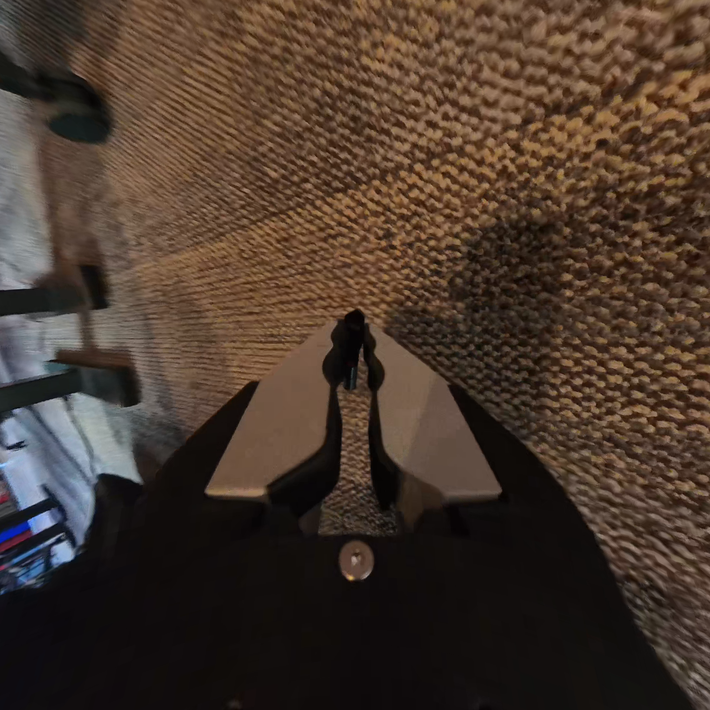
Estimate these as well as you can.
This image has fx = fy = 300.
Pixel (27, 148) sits 22 inches from the camera.
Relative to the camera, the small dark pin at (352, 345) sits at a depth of 5 inches.
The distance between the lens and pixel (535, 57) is 6 inches.
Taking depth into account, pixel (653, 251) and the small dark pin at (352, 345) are 6 inches apart.
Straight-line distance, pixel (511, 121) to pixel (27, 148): 33 inches.
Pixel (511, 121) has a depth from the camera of 6 inches.
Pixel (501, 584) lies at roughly 2 inches from the camera.
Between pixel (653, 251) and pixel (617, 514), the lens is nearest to pixel (653, 251).
